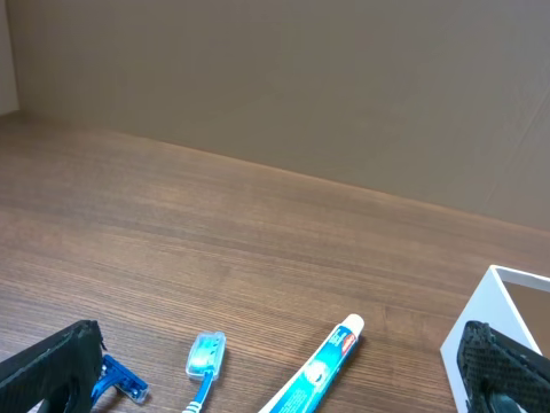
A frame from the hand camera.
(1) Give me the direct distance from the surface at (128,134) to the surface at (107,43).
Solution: ~14.5 cm.
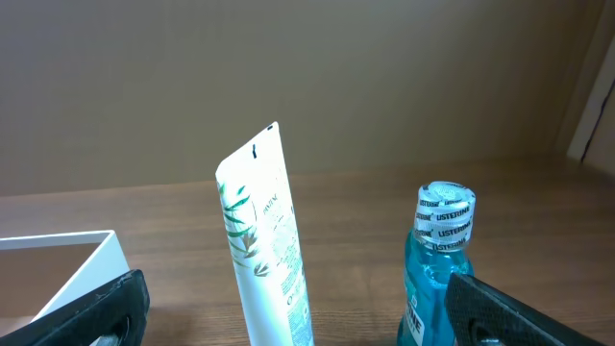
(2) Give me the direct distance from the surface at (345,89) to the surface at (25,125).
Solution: ~59.8 cm.
